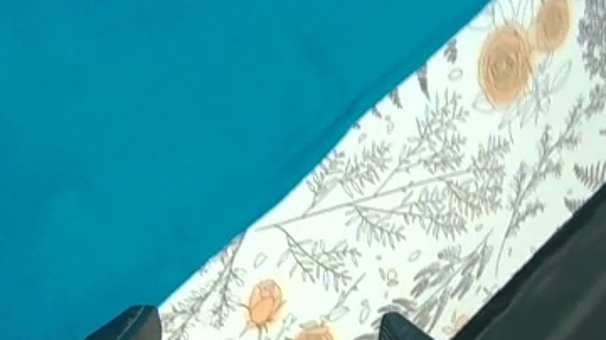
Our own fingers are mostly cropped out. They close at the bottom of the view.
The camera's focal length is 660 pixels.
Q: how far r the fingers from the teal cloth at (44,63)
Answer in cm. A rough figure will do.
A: 12
